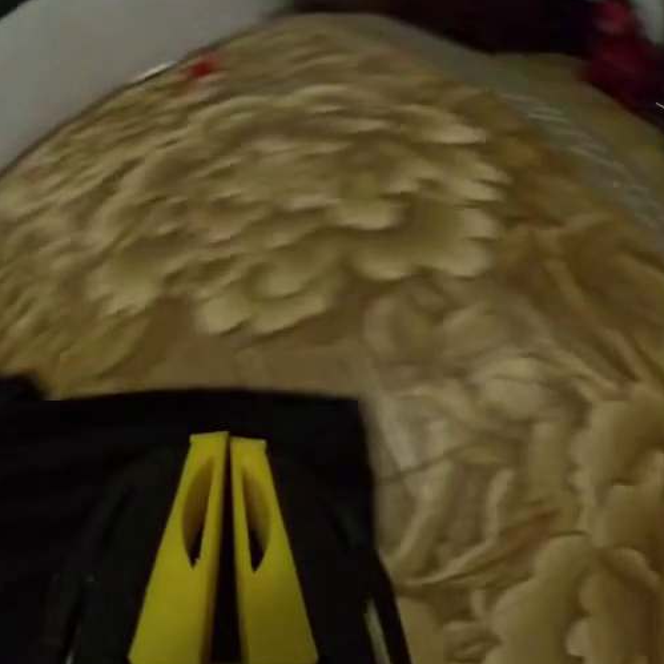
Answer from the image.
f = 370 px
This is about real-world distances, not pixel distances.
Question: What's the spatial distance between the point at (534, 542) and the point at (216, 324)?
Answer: approx 0.206 metres

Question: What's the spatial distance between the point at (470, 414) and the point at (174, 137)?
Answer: approx 0.370 metres

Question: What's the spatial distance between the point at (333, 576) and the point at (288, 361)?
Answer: approx 0.142 metres

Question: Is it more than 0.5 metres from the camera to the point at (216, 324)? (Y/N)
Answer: N

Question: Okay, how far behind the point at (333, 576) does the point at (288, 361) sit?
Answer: 0.136 metres more distance.

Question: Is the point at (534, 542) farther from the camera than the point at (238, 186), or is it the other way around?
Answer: It's the point at (238, 186).

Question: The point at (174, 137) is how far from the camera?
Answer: It's 0.353 metres away.

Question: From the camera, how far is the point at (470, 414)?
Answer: About 0.179 metres from the camera.

